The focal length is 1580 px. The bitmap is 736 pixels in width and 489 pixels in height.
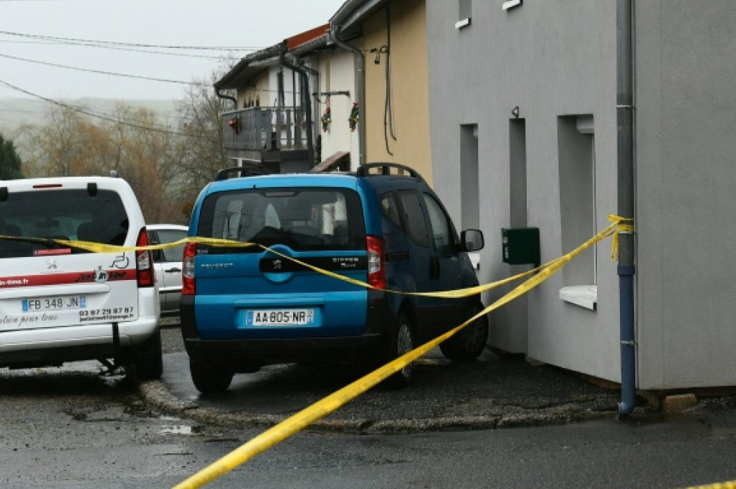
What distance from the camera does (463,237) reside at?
14175 millimetres

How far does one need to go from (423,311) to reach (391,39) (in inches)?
561

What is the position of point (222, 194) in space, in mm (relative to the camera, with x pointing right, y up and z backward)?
(-1146, 395, -12461)

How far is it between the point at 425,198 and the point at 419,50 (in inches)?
409

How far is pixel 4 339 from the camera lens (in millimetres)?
13413

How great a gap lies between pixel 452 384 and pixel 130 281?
2.97m

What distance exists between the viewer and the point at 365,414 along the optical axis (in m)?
11.1

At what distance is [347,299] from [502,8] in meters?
4.41

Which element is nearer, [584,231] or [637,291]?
[637,291]

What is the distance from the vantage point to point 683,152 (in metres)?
11.1

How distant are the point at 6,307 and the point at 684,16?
620 centimetres

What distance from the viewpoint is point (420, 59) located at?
24.2 meters

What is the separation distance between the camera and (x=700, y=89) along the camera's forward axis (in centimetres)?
1111

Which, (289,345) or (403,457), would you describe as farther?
(289,345)

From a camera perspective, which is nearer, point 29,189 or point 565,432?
point 565,432

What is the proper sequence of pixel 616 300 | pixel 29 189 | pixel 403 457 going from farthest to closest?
pixel 29 189 > pixel 616 300 > pixel 403 457

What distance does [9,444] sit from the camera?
1082cm

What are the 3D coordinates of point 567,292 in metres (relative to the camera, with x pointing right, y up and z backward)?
(1.64, -0.39, -12.89)

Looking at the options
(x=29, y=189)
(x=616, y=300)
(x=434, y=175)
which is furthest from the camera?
(x=434, y=175)

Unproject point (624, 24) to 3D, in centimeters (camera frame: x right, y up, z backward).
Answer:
(175, 150, -1074)

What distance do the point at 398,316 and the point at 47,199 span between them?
11.2ft

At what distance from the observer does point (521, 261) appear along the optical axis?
13.7 m

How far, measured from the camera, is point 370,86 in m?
30.6
